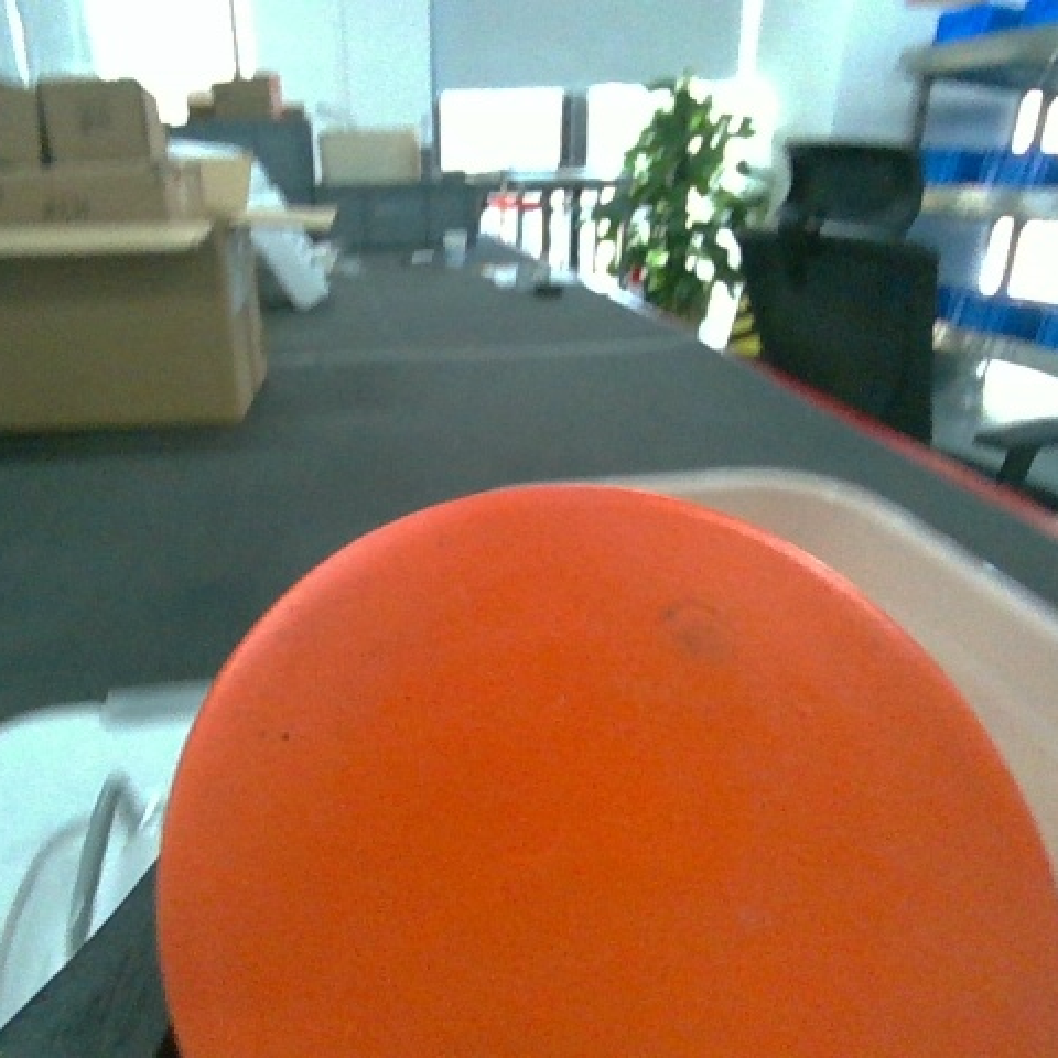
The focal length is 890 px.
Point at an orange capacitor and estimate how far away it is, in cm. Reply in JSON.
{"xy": [620, 781], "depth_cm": 6.2}
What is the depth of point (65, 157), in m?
1.084
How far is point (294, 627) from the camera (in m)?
0.071
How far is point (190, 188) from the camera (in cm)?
117.9
